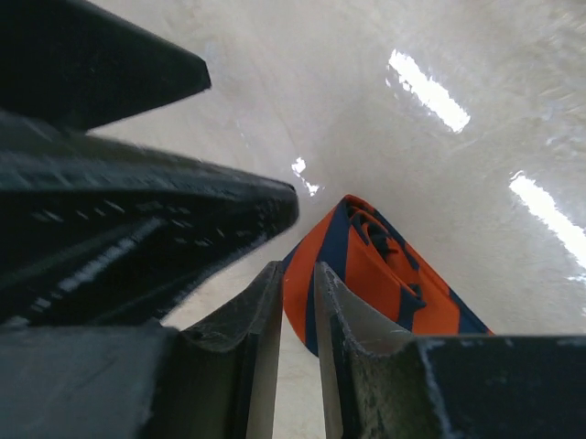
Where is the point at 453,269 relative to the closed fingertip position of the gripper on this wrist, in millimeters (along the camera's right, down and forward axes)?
(86, 7, 49)

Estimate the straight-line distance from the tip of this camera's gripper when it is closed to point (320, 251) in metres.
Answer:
0.02

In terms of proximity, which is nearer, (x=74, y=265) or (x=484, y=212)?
(x=74, y=265)

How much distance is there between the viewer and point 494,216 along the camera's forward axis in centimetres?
18.9

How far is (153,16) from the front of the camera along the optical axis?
284mm

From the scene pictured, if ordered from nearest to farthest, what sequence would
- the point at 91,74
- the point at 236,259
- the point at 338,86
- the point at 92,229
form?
the point at 92,229
the point at 236,259
the point at 91,74
the point at 338,86

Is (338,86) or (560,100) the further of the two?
(338,86)

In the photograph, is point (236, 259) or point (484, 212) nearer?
point (236, 259)

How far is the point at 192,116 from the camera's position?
272 millimetres

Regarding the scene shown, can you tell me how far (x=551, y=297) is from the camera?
179 mm

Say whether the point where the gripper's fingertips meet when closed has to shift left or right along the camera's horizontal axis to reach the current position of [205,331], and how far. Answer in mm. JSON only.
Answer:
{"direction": "left", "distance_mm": 18}

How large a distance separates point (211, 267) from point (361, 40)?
0.609 feet

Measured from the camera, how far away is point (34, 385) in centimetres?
3.1

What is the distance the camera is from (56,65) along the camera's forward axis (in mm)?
113

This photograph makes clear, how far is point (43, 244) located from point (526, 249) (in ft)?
0.66

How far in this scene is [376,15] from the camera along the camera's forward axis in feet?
0.69

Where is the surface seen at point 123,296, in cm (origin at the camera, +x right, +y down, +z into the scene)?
(-3.8, 1.5, 7.7)

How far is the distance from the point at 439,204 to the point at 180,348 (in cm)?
19.0

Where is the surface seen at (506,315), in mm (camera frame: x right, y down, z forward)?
(109, 48, 188)

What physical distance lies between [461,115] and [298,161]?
0.327 feet

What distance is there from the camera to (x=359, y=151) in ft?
0.72

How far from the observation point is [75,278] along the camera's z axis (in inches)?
2.63

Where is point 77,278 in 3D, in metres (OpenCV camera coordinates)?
(-0.042, 0.010, 0.067)

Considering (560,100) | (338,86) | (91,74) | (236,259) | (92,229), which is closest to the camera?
(92,229)

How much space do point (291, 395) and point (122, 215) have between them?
0.22 m

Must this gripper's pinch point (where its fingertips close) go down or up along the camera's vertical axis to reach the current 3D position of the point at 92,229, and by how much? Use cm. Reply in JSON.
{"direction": "up", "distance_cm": 1.7}

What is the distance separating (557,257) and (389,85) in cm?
12.8
